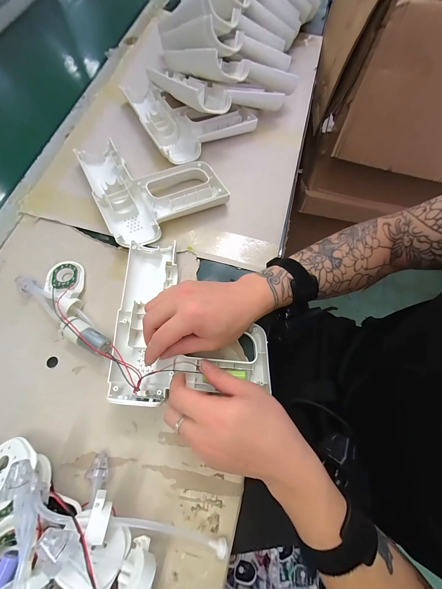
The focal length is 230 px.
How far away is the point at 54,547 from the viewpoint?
0.555 feet

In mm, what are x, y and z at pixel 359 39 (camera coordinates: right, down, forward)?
(223, -410, 377)

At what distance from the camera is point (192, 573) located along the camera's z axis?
0.756 feet

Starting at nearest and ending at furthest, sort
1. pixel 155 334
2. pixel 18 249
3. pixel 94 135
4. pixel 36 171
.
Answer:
pixel 155 334 → pixel 18 249 → pixel 36 171 → pixel 94 135

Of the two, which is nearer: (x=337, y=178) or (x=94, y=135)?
(x=94, y=135)

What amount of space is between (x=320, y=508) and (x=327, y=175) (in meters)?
0.680

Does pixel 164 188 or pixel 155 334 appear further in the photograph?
pixel 164 188

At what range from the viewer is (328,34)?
541mm

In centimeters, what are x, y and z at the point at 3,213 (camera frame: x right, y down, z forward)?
(-34.9, -12.9, 37.6)

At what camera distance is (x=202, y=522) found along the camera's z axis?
244 mm

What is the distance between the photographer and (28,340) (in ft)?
0.998

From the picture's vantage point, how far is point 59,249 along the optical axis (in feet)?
1.157

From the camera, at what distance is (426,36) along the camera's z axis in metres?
0.330

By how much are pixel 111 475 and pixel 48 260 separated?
29.6 centimetres

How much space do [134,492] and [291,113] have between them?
2.172ft

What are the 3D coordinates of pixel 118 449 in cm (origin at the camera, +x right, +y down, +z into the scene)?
(-11.6, 17.6, 26.5)

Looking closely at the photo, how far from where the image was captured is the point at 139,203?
14.81 inches

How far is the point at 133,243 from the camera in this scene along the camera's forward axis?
1.072 feet

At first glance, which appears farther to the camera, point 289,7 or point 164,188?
point 289,7

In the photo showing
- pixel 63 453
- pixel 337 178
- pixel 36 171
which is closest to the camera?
pixel 63 453

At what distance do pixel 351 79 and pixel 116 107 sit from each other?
45.5 cm

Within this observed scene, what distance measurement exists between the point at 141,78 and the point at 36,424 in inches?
26.68

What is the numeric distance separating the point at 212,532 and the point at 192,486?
0.044m
